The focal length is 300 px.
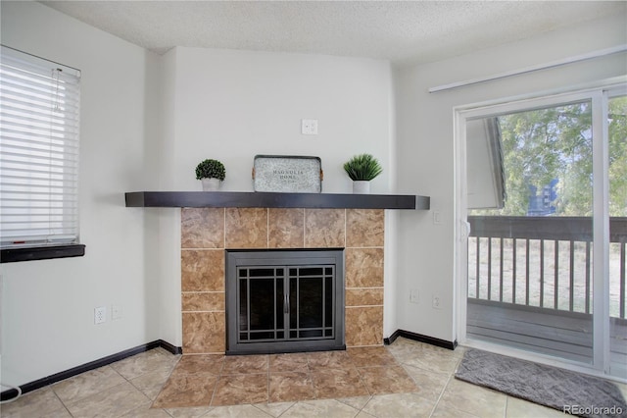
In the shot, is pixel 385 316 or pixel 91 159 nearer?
pixel 91 159

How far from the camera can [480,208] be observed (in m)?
2.32

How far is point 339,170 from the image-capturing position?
231 centimetres

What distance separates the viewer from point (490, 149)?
7.53 ft

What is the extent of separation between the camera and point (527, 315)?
2205mm

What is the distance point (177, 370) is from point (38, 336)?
0.82 metres

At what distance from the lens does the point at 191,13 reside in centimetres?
181

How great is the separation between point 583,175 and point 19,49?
138 inches

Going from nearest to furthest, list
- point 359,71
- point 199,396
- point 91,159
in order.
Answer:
point 199,396
point 91,159
point 359,71

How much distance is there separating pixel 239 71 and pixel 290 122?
53 centimetres

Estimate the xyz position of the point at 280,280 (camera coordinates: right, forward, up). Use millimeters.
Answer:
(-244, 2225, -528)

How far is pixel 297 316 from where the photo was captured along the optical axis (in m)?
2.24

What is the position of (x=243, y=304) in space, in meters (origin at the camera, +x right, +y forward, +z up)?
(-0.52, 2.21, -0.70)

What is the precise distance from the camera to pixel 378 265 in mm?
2332

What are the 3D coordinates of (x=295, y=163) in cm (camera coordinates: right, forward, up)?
(-13, 220, 33)

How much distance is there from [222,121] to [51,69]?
102 centimetres

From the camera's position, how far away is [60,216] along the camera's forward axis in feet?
6.15

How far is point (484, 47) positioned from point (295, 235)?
1.93m

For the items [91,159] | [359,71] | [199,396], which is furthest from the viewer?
[359,71]

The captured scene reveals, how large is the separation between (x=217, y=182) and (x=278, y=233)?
0.56 m

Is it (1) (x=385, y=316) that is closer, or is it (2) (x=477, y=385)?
(2) (x=477, y=385)

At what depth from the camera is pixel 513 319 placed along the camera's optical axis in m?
2.25
